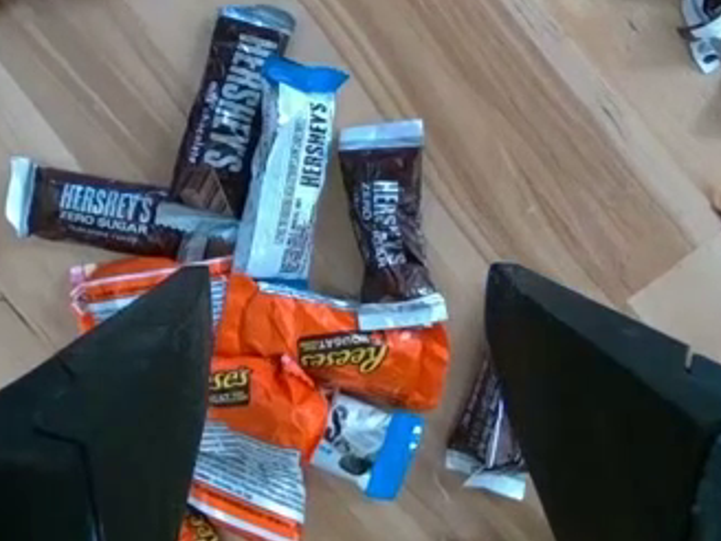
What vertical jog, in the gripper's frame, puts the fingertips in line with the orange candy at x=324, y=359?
down: 9.6 cm
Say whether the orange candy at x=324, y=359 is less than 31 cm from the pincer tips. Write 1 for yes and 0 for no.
1
